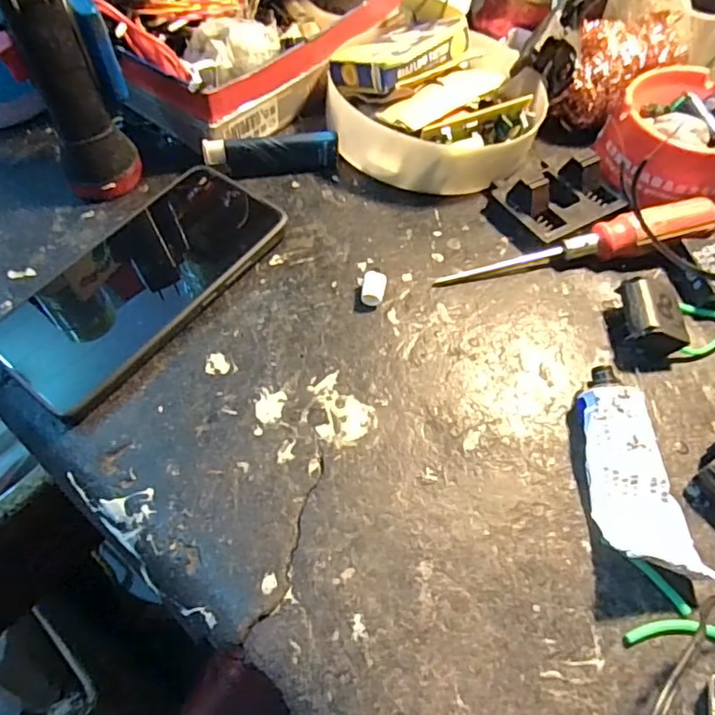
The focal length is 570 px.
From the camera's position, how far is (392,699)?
0.705ft

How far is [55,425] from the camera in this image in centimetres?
27.0

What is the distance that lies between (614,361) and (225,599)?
0.21m

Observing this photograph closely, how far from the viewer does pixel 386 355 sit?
289 millimetres

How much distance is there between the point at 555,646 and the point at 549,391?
11.1 centimetres

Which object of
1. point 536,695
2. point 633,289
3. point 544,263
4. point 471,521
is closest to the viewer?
point 536,695

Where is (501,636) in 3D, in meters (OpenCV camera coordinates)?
(0.056, 0.109, 0.228)

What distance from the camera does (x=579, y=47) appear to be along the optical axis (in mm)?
349

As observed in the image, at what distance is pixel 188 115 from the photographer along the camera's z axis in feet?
1.13

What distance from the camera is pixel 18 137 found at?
1.226ft

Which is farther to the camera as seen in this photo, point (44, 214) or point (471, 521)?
point (44, 214)

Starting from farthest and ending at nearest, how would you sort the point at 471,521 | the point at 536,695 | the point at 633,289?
the point at 633,289
the point at 471,521
the point at 536,695

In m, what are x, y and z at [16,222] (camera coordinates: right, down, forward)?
(-0.207, -0.082, 0.337)

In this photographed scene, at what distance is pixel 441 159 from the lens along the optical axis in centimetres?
33.1

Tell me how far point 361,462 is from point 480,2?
36.9cm

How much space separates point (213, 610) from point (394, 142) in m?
0.26

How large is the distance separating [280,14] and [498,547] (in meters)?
0.40

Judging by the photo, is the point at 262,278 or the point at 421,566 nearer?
the point at 421,566

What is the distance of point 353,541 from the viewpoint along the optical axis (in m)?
0.24

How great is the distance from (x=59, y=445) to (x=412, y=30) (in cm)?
32.9

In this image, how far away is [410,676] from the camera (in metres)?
0.22

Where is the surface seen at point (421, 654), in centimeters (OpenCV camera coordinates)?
(2.4, 11.4, 22.2)
